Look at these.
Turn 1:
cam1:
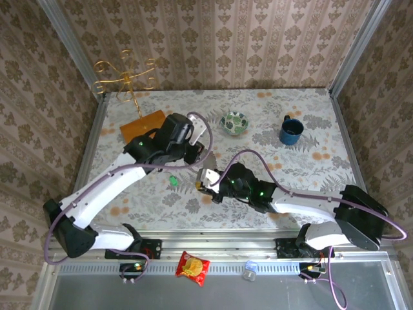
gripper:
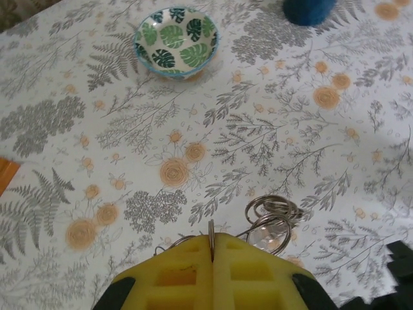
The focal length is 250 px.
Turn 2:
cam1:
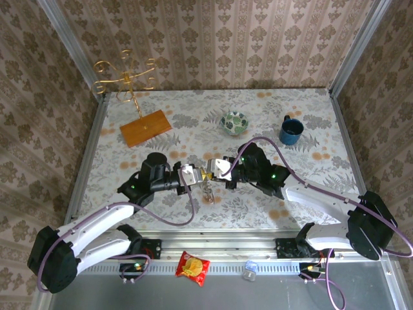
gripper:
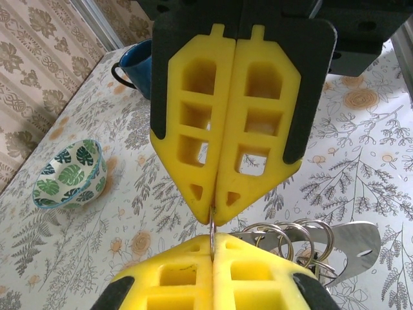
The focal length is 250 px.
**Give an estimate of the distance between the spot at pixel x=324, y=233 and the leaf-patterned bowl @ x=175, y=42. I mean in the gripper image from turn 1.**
Close to 0.362m.

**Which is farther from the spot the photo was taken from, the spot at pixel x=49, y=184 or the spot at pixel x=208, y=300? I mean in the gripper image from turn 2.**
Farther: the spot at pixel x=49, y=184

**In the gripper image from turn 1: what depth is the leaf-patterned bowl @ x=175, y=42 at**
Roughly 0.409m.

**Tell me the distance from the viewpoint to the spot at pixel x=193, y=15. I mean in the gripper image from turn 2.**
That's 0.073m.

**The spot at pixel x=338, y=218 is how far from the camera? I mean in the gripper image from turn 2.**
0.247m.

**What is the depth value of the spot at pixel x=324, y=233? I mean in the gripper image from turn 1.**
About 0.328m from the camera.

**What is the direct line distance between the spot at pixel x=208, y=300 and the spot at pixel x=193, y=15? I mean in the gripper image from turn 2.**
It's about 0.075m.

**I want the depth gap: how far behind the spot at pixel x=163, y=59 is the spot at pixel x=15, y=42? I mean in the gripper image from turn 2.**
Approximately 0.489m.

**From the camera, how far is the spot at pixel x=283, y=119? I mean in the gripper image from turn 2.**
Its depth is about 0.073m.

